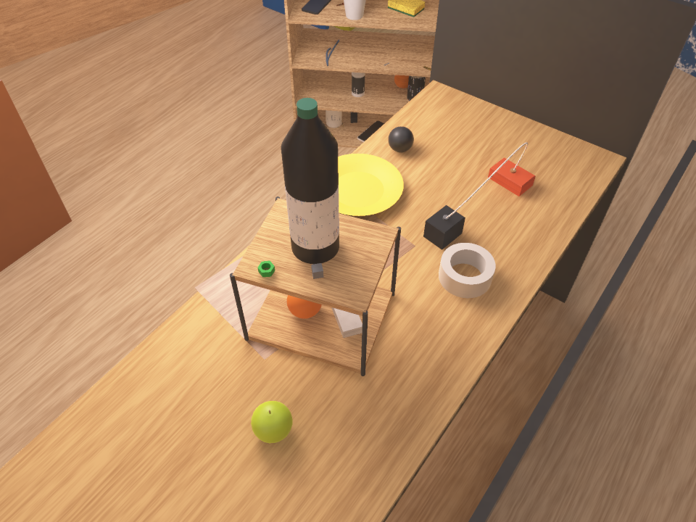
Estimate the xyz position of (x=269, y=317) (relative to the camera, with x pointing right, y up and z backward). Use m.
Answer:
(-0.161, -0.115, -1.264)

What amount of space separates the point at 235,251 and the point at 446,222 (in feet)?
3.48

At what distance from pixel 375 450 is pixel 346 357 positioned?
19.2 centimetres

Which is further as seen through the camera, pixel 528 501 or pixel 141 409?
pixel 528 501

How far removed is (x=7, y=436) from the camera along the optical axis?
1781 millimetres

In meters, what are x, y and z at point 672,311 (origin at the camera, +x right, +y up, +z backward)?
(1.086, -0.169, -2.064)

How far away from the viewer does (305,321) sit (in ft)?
4.12

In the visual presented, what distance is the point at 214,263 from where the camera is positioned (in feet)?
7.20

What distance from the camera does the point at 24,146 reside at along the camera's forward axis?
79.24 inches

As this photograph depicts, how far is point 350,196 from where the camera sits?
1504 mm

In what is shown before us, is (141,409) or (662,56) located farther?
(662,56)

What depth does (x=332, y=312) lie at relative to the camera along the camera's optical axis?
1.27 meters

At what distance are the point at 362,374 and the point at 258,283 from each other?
28.0cm

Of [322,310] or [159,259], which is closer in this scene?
[322,310]

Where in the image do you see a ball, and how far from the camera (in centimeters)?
(401,139), 156.3 centimeters

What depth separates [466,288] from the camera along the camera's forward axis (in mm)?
1288

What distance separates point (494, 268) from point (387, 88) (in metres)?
1.45

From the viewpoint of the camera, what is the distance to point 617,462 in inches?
68.23
